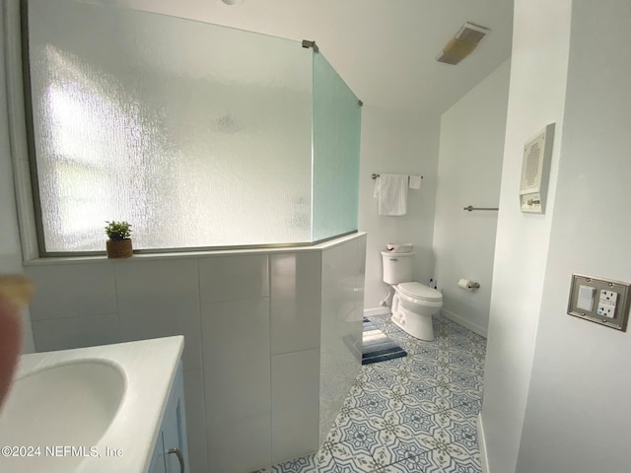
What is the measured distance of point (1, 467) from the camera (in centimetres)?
47

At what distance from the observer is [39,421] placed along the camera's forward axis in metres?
0.57

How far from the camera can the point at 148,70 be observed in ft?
3.16

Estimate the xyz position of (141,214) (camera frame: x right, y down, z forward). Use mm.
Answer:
(-675, -86, 979)

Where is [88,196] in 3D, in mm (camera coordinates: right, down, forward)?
(-836, -147, 928)

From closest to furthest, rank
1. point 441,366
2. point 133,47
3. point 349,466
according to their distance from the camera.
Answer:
point 133,47 < point 349,466 < point 441,366

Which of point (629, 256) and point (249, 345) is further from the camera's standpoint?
point (249, 345)

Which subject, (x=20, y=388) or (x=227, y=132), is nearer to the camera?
(x=20, y=388)

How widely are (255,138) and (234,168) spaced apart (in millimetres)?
168

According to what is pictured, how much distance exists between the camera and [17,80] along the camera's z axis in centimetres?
83

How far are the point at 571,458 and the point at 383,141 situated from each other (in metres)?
2.43

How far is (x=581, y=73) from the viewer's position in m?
0.66

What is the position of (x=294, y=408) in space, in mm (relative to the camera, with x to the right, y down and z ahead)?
(-98, 795, 1167)

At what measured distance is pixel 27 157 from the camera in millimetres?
852

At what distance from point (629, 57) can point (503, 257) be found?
73 cm

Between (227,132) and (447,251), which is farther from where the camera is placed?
(447,251)

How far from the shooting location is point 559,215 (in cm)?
70

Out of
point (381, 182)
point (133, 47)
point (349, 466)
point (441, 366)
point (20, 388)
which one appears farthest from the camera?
point (381, 182)

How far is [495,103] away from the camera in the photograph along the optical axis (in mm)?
2152

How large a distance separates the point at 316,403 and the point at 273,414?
21 centimetres

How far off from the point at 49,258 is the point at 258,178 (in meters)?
0.79

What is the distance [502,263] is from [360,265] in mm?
808

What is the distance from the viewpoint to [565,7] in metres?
0.71
